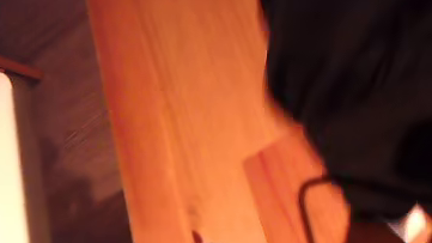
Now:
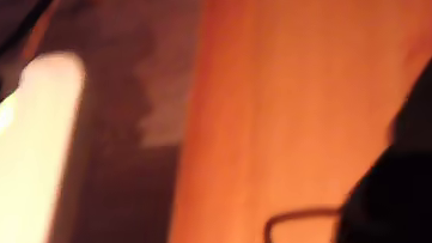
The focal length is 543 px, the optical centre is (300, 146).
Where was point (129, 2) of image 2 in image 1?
[66, 67]
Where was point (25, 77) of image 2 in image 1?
out of view
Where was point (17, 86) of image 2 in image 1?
out of view
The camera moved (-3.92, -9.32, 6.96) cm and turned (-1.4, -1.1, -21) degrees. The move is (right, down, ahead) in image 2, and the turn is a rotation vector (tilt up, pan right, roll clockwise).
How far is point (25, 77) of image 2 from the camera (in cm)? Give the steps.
In image 1: out of view, so can't triangulate
Estimated depth ~ 36.8 cm
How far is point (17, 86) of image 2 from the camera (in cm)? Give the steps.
In image 1: out of view, so can't triangulate
Estimated depth ~ 36.7 cm
